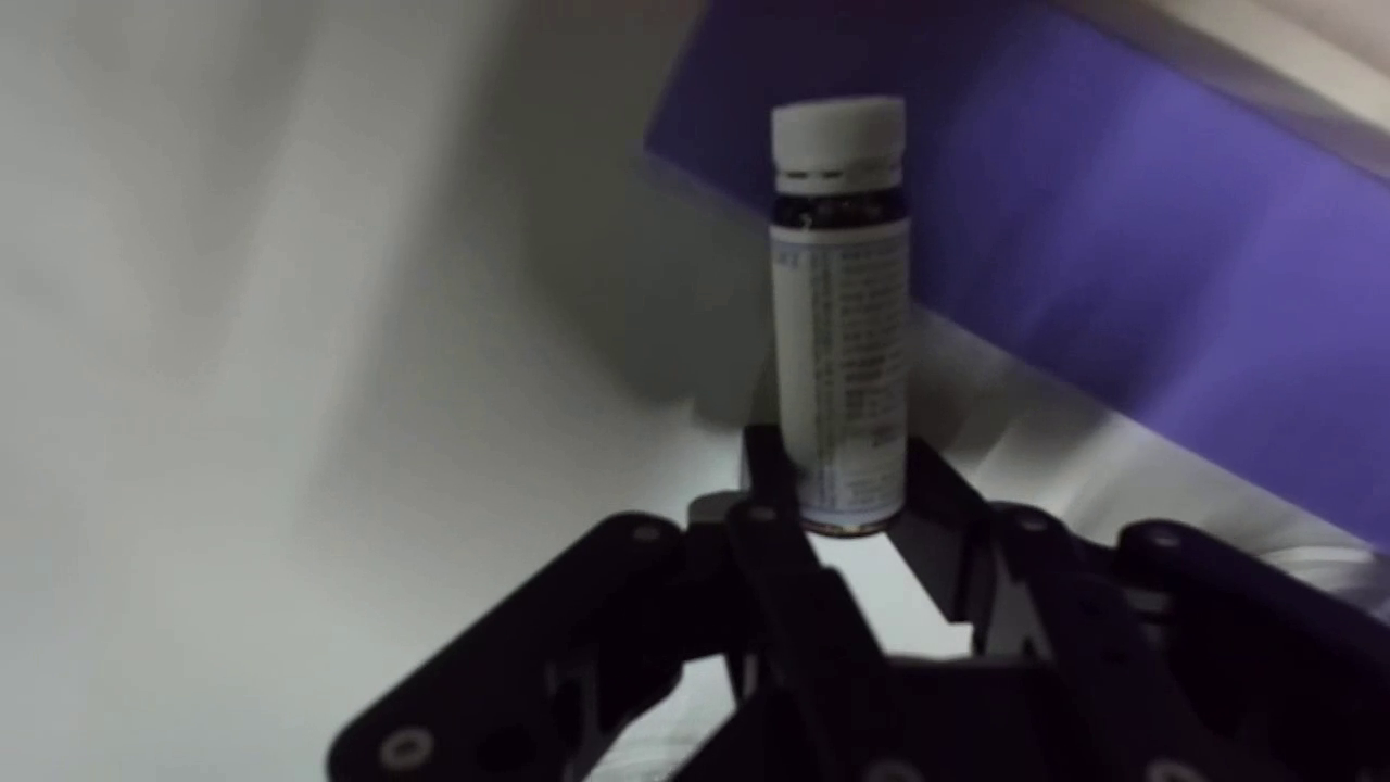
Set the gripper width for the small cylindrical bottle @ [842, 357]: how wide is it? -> The small cylindrical bottle @ [842, 357] measures 24 millimeters across.
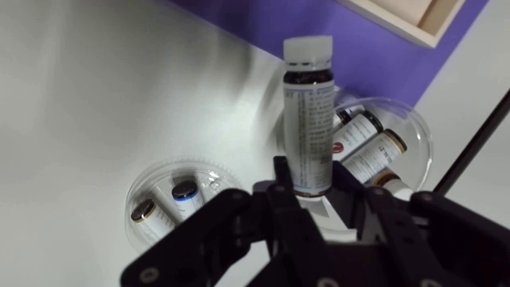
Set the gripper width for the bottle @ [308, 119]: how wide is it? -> The bottle @ [308, 119] measures 26 millimeters across.
